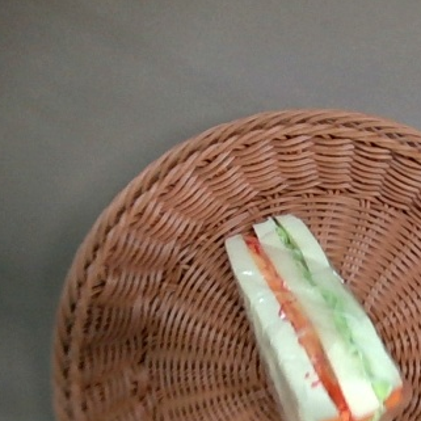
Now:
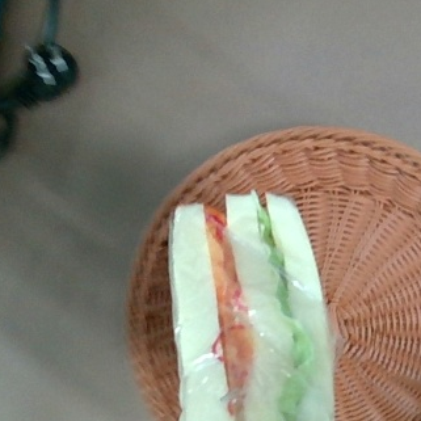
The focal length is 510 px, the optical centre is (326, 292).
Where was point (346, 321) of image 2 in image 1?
hidden
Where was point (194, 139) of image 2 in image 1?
[119, 149]
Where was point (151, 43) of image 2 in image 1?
[46, 33]
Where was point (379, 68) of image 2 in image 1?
[342, 43]
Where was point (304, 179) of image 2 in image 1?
[271, 181]
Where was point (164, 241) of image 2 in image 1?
[96, 281]
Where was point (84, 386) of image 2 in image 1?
out of view
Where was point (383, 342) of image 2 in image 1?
hidden
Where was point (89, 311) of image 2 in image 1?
out of view
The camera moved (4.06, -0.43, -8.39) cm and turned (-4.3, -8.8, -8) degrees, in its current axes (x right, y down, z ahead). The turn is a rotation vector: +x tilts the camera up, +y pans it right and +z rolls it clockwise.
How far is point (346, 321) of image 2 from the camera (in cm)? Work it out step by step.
Same point in image 1: hidden, so can't triangulate
Estimated depth ≈ 40.5 cm
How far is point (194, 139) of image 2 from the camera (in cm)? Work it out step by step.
Same point in image 1: (119, 149)
Lens distortion: small
Corrected for the turn = (119, 149) rotated by (4.3, 8.8, 8) degrees = (225, 93)
Shift in y = 93 - 139 = -46 px
Pixels from centre = 93 - 292 = -199 px
Depth = (focal length * move down - pixels from centre * move ahead) / shift = (510 * (-0.43) - (-199) * (-8.39)) / (-46) = (-219.3 - 1669.61) / (-46) = -1888.91 / (-46) = 41.1 cm
